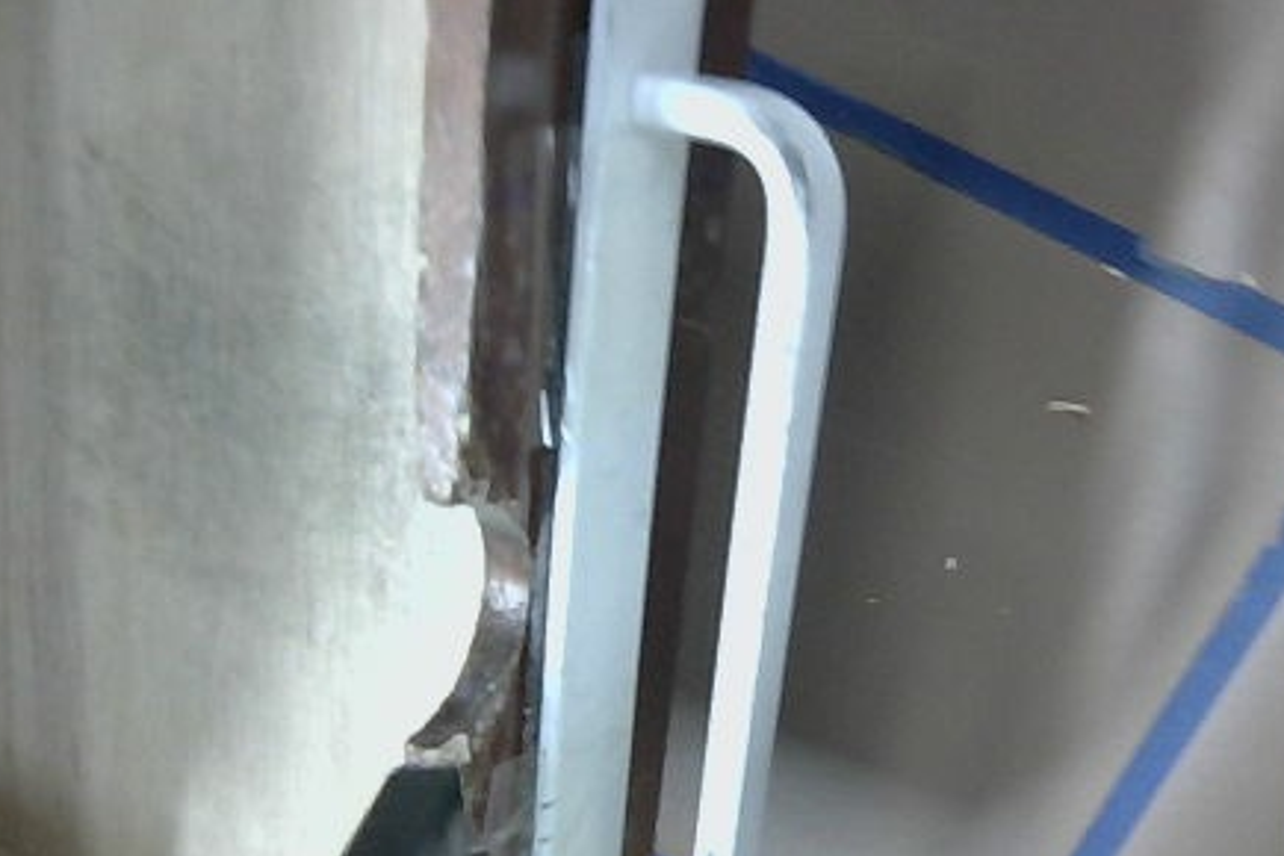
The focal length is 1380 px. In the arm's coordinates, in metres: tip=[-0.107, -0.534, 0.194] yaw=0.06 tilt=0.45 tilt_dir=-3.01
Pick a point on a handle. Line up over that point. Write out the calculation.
Handle: pixel (647, 98)
Going straight down, the gripper lands at: (1195, 444)
Offset right in the image ≈ -0.049 m
Offset up in the image ≈ 0.078 m
Image right, in the arm's axes = (cos(yaw), sin(yaw)) = (cos(0.06), sin(0.06)) = (0.998, 0.060)
Image up, in the arm's axes = (-sin(yaw), cos(yaw)) = (-0.060, 0.998)
Move = offset right × image right + offset up × image up = -0.049 × (0.998, 0.060) + 0.078 × (-0.060, 0.998) = (-0.054, 0.075) m
New position = tip + move = (-0.107, -0.534) + (-0.054, 0.075) = (-0.161, -0.459) m
Length of the move = √((-0.054)² + 0.075²) = 0.092 m
Lined up to begin with (within 0.02 m)? 0.092 ≥ 0.02, so no
